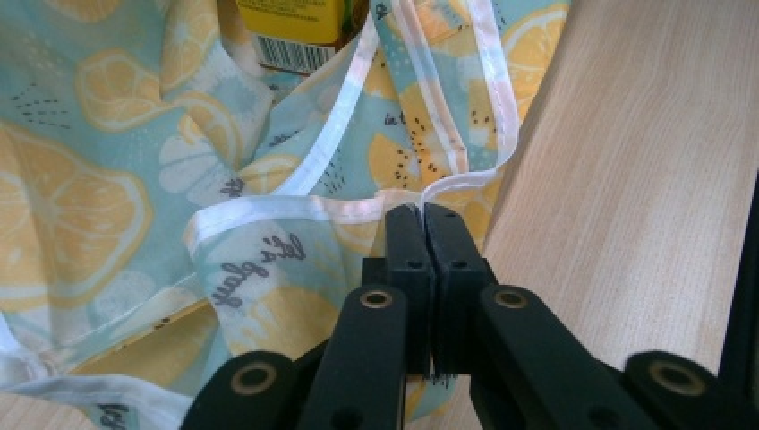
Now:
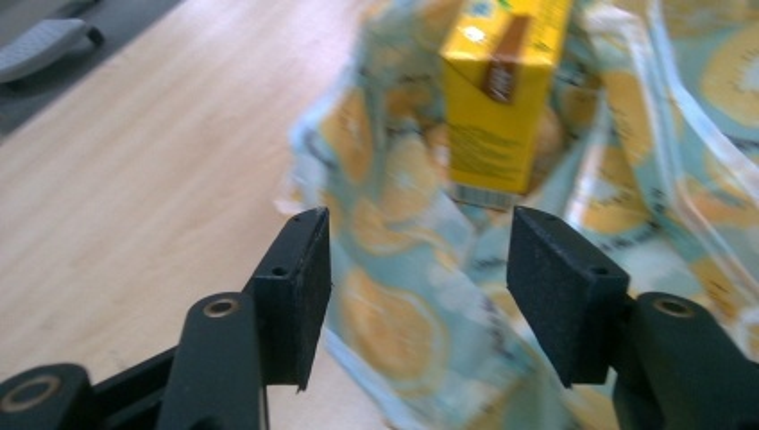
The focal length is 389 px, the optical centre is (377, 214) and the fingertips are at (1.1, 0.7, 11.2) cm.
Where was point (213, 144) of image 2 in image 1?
out of view
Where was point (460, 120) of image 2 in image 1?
out of view
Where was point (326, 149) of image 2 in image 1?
out of view
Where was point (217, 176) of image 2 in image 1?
out of view
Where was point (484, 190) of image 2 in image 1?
[289, 44]
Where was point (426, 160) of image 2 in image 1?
[209, 4]
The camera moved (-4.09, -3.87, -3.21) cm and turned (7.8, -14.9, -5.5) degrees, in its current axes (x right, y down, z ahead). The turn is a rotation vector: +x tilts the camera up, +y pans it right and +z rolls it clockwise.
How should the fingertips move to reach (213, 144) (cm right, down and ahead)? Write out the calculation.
In image 1: out of view, so can't triangulate
Depth by eye ≈ 29.7 cm
Right of the camera = (x − centre x) × depth ÷ focal length = (213 − 377) × 29.7 ÷ 389 = -12.5 cm
Down from the camera = (y − centre y) × depth ÷ focal length = (144 − 214) × 29.7 ÷ 389 = -5.3 cm
Offset = (right, down, depth) − fingertips = (-12.5, -5.3, 29.7) − (1.1, 0.7, 11.2) = (-13.6, -6.0, 18.5) cm
Between the fingers? no
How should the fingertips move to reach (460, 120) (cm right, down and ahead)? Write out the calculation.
In image 1: out of view, so can't triangulate
Depth by eye ≈ 17.0 cm
Right of the camera = (x − centre x) × depth ÷ focal length = (460 − 377) × 17.0 ÷ 389 = 3.6 cm
Down from the camera = (y − centre y) × depth ÷ focal length = (120 − 214) × 17.0 ÷ 389 = -4.1 cm
Offset = (right, down, depth) − fingertips = (3.6, -4.1, 17.0) − (1.1, 0.7, 11.2) = (2.5, -4.8, 5.8) cm
Between the fingers? no
